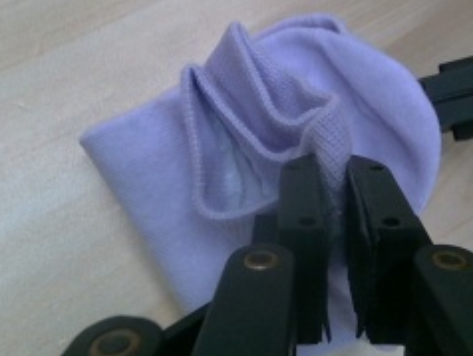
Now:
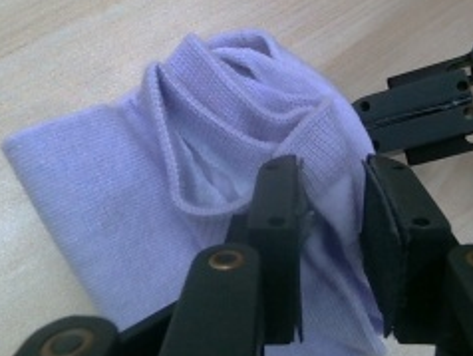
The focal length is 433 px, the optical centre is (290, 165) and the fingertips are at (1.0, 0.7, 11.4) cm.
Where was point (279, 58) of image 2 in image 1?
[349, 38]
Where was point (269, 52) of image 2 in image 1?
[339, 33]
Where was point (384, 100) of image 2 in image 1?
[437, 82]
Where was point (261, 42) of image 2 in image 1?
[330, 25]
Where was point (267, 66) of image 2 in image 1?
[340, 43]
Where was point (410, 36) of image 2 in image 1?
[453, 32]
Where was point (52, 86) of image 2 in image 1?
[147, 52]
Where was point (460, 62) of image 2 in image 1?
out of view
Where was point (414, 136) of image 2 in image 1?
[462, 113]
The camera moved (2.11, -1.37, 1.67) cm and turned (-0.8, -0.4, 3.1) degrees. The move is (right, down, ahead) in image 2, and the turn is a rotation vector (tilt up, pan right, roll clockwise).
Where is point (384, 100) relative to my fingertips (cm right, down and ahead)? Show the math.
In image 1: (437, 82)
Lens distortion: small
Corrected for the turn = (437, 82) rotated by (0.8, 0.4, -3.1) degrees = (436, 68)
Disparity in x = 436 - 384 = 52 px
Pixels from centre = 436 - 290 = 146 px
Depth = (focal length * move right - pixels from centre * move ahead) / disparity = (433 * 2.11 - 146 * 1.67) / 52 = (913.63 - 243.82) / 52 = 669.81 / 52 = 12.9 cm
Right of the camera = (x - centre x) * depth / focal length = (384 - 290) * 12.9 / 433 = 2.8 cm
Down from the camera = (y - centre y) * depth / focal length = (100 - 165) * 12.9 / 433 = -1.9 cm
From the fingertips = (right, down, depth) - fingertips = (2.8, -1.9, 12.9) - (1.0, 0.7, 11.4) = (1.8, -2.6, 1.5) cm
Between the fingers? no
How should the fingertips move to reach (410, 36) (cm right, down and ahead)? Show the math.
In image 1: (453, 32)
Lens distortion: small
Corrected for the turn = (453, 32) rotated by (0.8, 0.4, -3.1) degrees = (450, 16)
Disparity in x = 450 - 410 = 40 px
Pixels from centre = 450 - 290 = 160 px
Depth = (focal length * move right - pixels from centre * move ahead) / disparity = (433 * 2.11 - 160 * 1.67) / 40 = (913.63 - 267.2) / 40 = 646.43 / 40 = 16.2 cm
Right of the camera = (x - centre x) * depth / focal length = (410 - 290) * 16.2 / 433 = 4.5 cm
Down from the camera = (y - centre y) * depth / focal length = (36 - 165) * 16.2 / 433 = -4.8 cm
From the fingertips = (right, down, depth) - fingertips = (4.5, -4.8, 16.2) - (1.0, 0.7, 11.4) = (3.5, -5.5, 4.8) cm
Between the fingers? no
